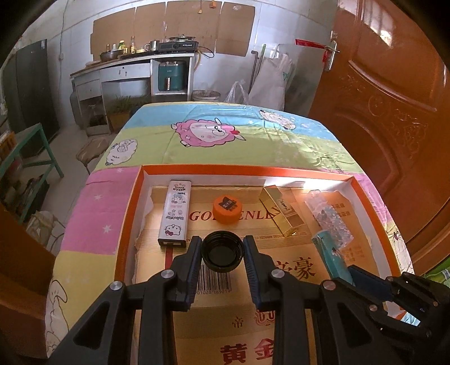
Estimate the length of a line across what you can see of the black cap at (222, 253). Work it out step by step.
Real size ≈ 3.2 cm
Edges: (222, 230), (222, 273)
Size in pixels = 273 − 230 = 43 px
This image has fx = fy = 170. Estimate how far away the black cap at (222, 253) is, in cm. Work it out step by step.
Depth = focal length × real size / size in pixels = 170 × 3.2 / 43 = 12.7 cm
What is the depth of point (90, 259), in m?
0.12
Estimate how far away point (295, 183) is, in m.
0.21
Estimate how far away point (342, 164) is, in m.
0.30
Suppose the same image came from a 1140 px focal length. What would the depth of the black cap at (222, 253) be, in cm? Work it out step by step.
Depth = focal length × real size / size in pixels = 1140 × 3.2 / 43 = 84.8 cm
